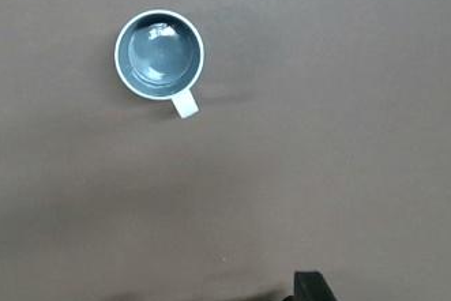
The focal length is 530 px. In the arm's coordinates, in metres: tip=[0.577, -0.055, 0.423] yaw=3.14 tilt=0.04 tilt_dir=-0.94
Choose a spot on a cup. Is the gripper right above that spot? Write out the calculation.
Cup: pixel (160, 55)
Where the gripper would land: (170, 114)
Offset right in the image ≈ -0.010 m
Offset up in the image ≈ 0.065 m
Image right, in the arm's axes = (cos(yaw), sin(yaw)) = (cos(3.14), sin(3.14)) = (-1.000, 0.002)
Image up, in the arm's axes = (-sin(yaw), cos(yaw)) = (-0.002, -1.000)
Move = offset right * image right + offset up * image up = -0.010 * (-1.000, 0.002) + 0.065 * (-0.002, -1.000) = (0.010, -0.065) m
New position = tip + move = (0.577, -0.055) + (0.010, -0.065) = (0.587, -0.120) m
Distance to move = sqrt(0.010^2 + (-0.065)^2) = 0.066 m
Lined up (within 0.02 m)? 0.066 >= 0.02, so no
